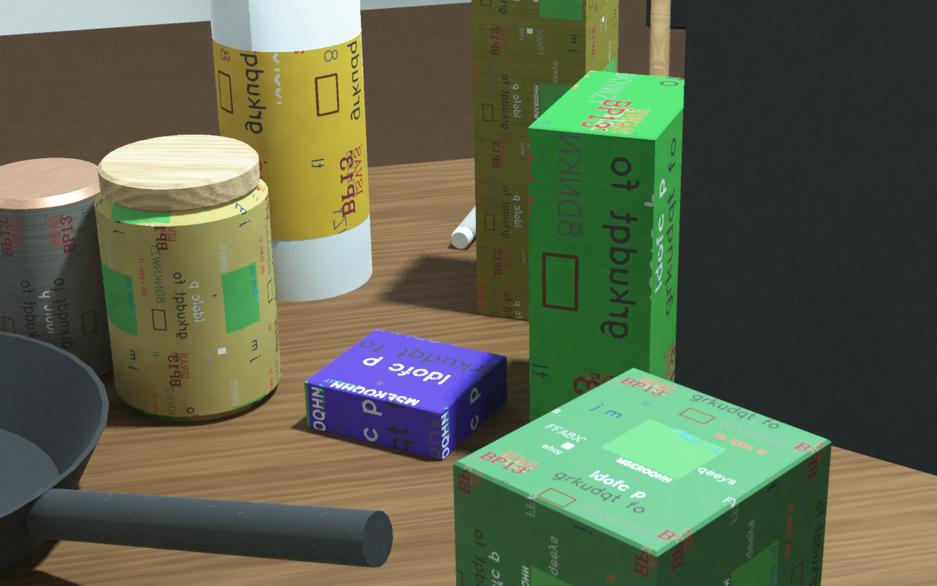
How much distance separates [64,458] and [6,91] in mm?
3934

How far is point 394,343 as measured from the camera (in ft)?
2.920

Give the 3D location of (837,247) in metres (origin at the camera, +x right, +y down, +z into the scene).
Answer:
(0.137, -0.017, 0.619)

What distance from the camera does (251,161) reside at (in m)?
0.848

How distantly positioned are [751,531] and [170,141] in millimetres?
544

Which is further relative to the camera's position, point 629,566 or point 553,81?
point 553,81

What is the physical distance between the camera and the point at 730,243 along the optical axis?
2.120 ft

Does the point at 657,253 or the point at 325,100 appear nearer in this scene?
the point at 657,253

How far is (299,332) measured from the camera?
97.0 centimetres

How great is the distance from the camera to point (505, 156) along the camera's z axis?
942 mm

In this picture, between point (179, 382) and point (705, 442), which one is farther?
point (179, 382)

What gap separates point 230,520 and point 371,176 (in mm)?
581

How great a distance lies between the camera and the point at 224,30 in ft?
3.148

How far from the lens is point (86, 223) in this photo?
881 mm

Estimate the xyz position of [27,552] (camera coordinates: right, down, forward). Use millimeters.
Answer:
(-197, 116, 747)

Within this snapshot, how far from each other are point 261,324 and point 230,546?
222mm

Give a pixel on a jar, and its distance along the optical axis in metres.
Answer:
(188, 276), 0.833 metres

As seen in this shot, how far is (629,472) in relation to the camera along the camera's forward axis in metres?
0.408
